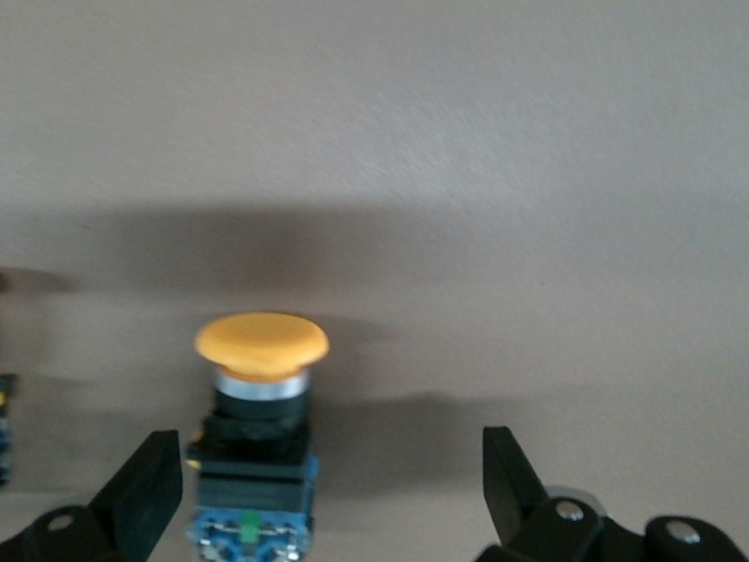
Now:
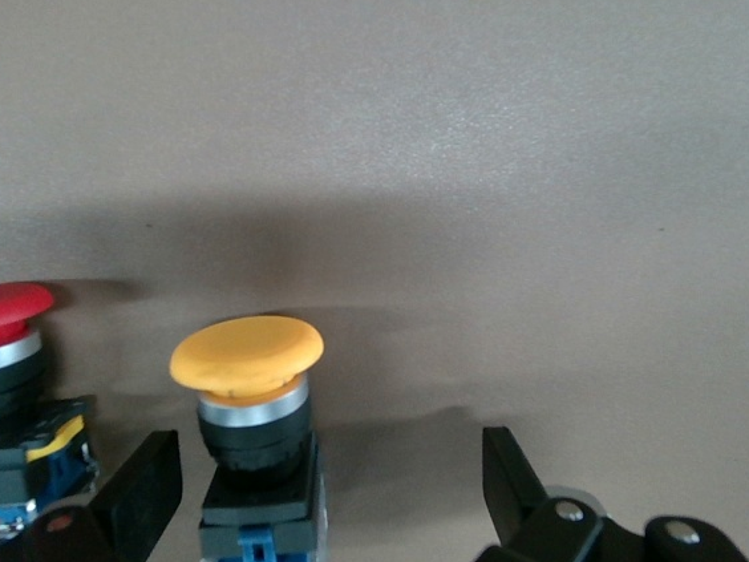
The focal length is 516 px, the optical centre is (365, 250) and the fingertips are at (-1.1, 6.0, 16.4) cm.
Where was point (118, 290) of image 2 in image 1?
[51, 282]
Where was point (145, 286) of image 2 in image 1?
[77, 281]
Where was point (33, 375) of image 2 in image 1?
out of view
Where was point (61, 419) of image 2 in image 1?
out of view
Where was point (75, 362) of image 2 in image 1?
[1, 342]
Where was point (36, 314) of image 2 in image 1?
out of view
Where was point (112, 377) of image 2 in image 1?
[35, 360]
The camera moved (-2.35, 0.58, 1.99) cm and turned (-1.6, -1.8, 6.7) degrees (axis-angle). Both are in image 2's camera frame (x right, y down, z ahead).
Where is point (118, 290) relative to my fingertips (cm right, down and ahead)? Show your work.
In image 1: (51, 282)
Lens distortion: small
Corrected for the turn = (51, 282) rotated by (1.6, 1.8, -6.7) degrees = (78, 302)
Shift in x = 78 - 118 = -40 px
Pixels from centre = 78 - 365 = -287 px
Depth = (focal length * move right - pixels from centre * move ahead) / shift = (516 * (-2.35) - (-287) * 1.99) / (-40) = (-1212.6 - (-571.13)) / (-40) = -641.47 / (-40) = 16.0 cm
Right of the camera = (x - centre x) * depth / focal length = (118 - 365) * 16.0 / 516 = -7.7 cm
Down from the camera = (y - centre y) * depth / focal length = (290 - 250) * 16.0 / 516 = 1.2 cm
From the fingertips = (right, down, depth) - fingertips = (-7.7, 1.2, 16.0) - (-1.1, 6.0, 16.4) = (-6.6, -4.8, -0.4) cm
Between the fingers? no
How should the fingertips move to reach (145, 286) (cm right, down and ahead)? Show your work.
In image 1: (77, 281)
Lens distortion: small
Corrected for the turn = (77, 281) rotated by (1.6, 1.8, -6.7) degrees = (103, 298)
Shift in x = 103 - 145 = -42 px
Pixels from centre = 103 - 365 = -262 px
Depth = (focal length * move right - pixels from centre * move ahead) / shift = (516 * (-2.35) - (-262) * 1.99) / (-42) = (-1212.6 - (-521.38)) / (-42) = -691.22 / (-42) = 16.5 cm
Right of the camera = (x - centre x) * depth / focal length = (145 - 365) * 16.5 / 516 = -7.0 cm
Down from the camera = (y - centre y) * depth / focal length = (286 - 250) * 16.5 / 516 = 1.2 cm
From the fingertips = (right, down, depth) - fingertips = (-7.0, 1.2, 16.5) - (-1.1, 6.0, 16.4) = (-5.9, -4.8, 0.1) cm
Between the fingers? no
